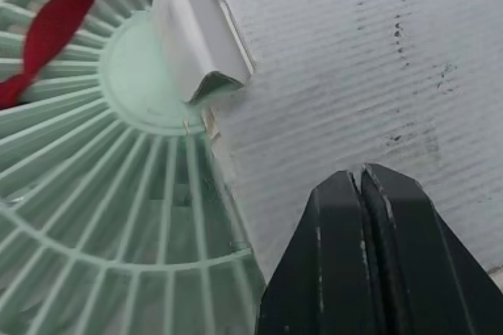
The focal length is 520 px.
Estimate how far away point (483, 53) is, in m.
0.122
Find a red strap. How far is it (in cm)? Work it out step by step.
Position in the image: (54, 25)
Edge pixels: (36, 16), (65, 46)
Apparent span = √((65 − 36)² + (46 − 16)²) = 42 px
Actual span ≈ 1.0 cm
Depth = focal length × actual span / apparent span = 520 × 1.0 / 42 = 12.4 cm
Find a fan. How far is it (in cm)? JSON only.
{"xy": [71, 247], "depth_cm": 10.4}
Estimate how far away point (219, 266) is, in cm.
10.2
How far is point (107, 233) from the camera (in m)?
0.106
